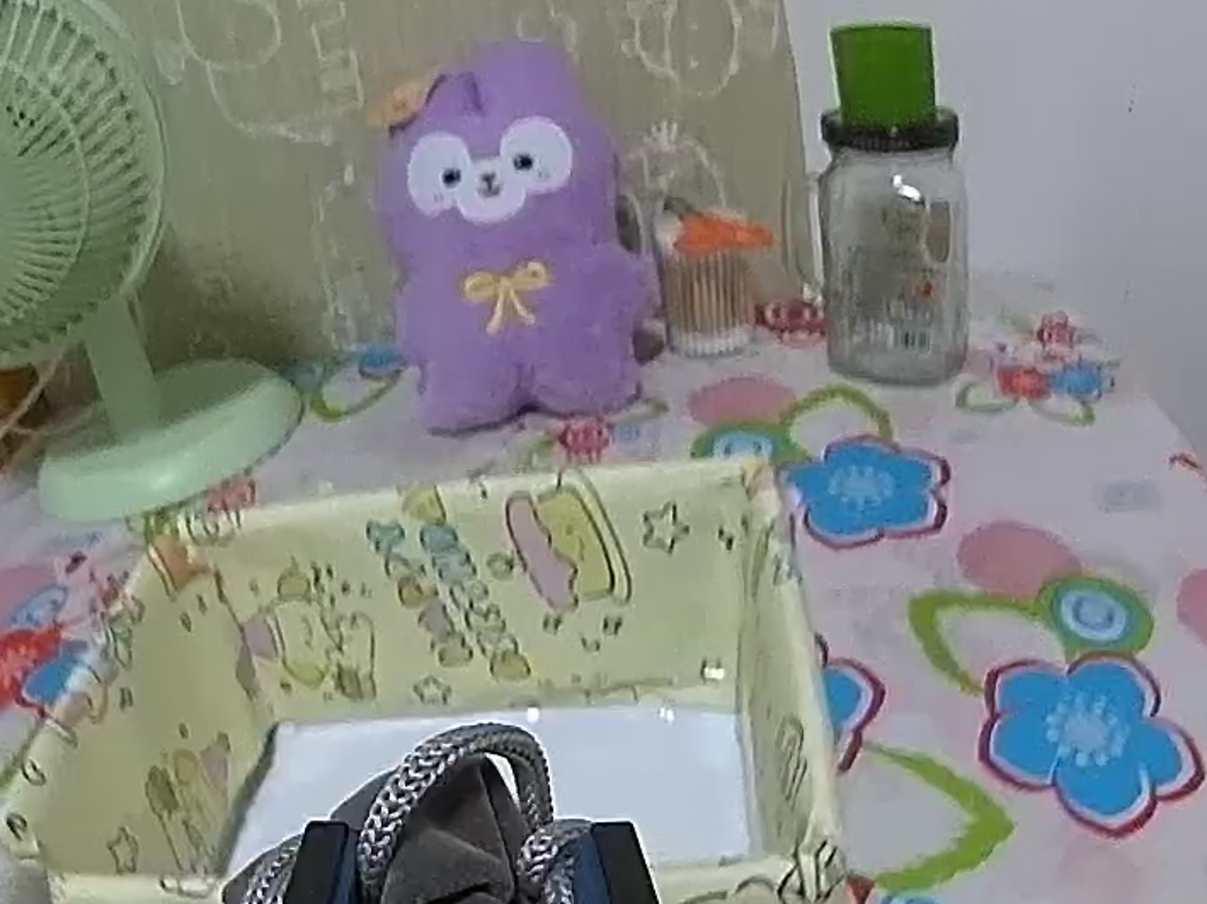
Question: What is the camera-frame offset (left/right, up/down, forward/back) of the purple plush bunny at (525, 297) relative to the yellow cartoon-print box at (647, 581)?
Options: right: 2.5 cm; up: 14.9 cm; forward: 20.7 cm | left: 2.5 cm; down: 14.9 cm; forward: 20.7 cm | left: 2.5 cm; up: 14.9 cm; forward: 20.7 cm | right: 2.5 cm; down: 14.9 cm; forward: 20.7 cm
Answer: left: 2.5 cm; up: 14.9 cm; forward: 20.7 cm

Question: If the green lid were picked up and set down at the purple plush bunny, which way would it have moved across the image: left or right?
Options: right | left
Answer: left

Question: Suppose the fingers open to 20 cm. Is the purple plush bunny too wide to slip between them?
Options: No | Yes
Answer: No

Question: The green lid won't move. To reach it, does the purple plush bunny go up or down in the image?
Options: up | down
Answer: up

